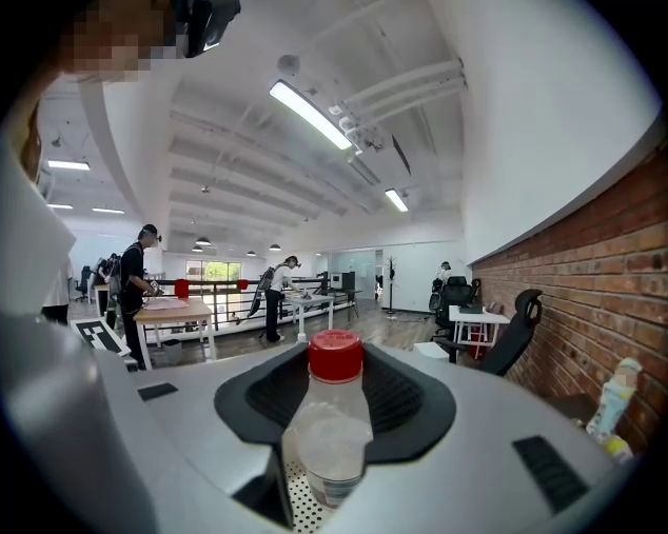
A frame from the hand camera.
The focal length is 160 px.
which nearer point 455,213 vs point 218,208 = point 455,213
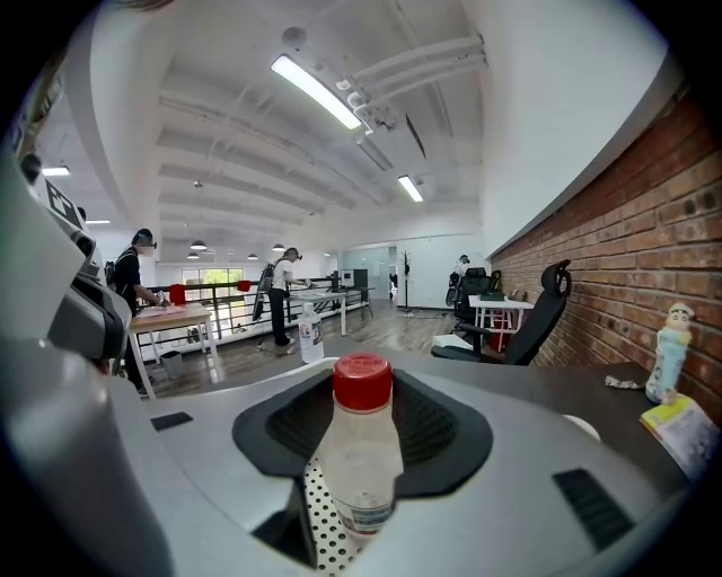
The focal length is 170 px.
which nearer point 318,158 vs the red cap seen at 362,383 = red cap seen at 362,383
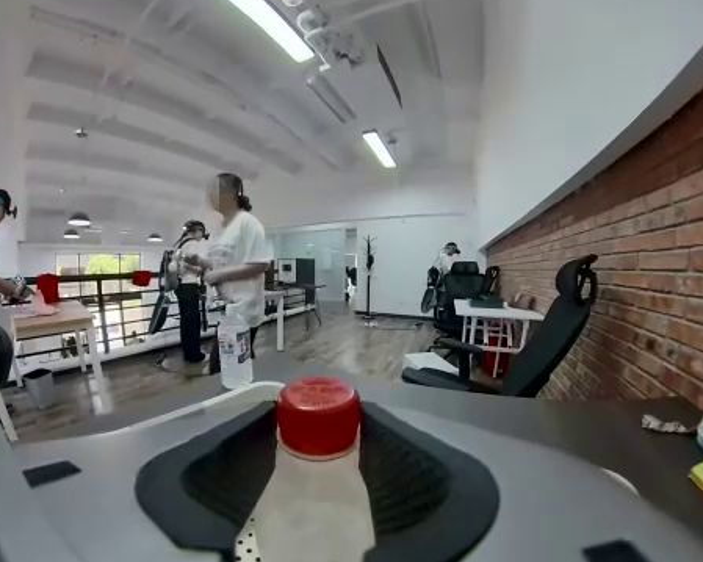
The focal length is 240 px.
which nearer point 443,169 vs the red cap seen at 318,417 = red cap seen at 318,417
